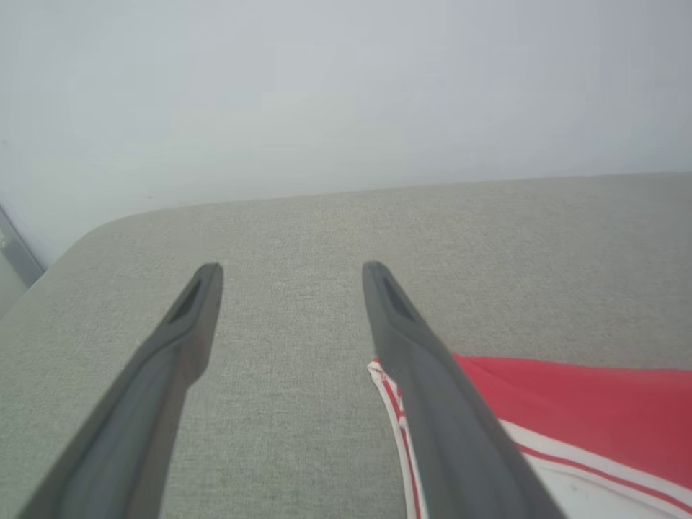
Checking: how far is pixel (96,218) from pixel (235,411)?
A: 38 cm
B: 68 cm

B

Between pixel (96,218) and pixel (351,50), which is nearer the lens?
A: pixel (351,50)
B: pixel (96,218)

A

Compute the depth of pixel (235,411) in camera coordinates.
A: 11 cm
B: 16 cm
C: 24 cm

C

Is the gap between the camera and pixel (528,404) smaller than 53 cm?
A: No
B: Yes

B

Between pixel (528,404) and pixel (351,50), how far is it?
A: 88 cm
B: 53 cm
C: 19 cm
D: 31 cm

B

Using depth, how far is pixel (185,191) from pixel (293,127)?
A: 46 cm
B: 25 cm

B

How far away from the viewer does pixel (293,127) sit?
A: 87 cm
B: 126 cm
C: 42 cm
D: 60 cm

D

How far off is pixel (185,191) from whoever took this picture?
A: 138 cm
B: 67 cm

B

